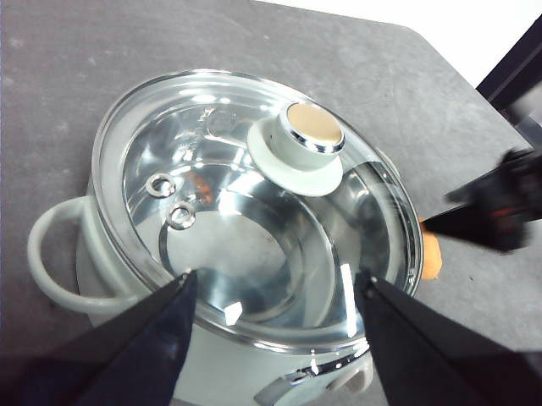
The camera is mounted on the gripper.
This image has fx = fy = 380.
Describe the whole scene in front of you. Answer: A pale pot covered by a clear lid with a metal rim sits on a dark grey surface, and the lid has a light-coloured knob with a tan top. Blurry dark fingers reach in at the bottom of the view, and another dark shape comes in from the right. A small orange object is partly visible beside the pot on the right.
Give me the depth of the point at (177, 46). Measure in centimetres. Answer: 57.5
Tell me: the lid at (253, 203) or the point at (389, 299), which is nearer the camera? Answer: point at (389, 299)
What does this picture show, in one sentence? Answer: It shows a light-coloured pot with a transparent lid on a grey surface, with dark gripper fingers close to the camera.
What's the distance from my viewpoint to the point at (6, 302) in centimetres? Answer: 28.7
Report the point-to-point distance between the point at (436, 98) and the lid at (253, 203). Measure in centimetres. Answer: 63.9
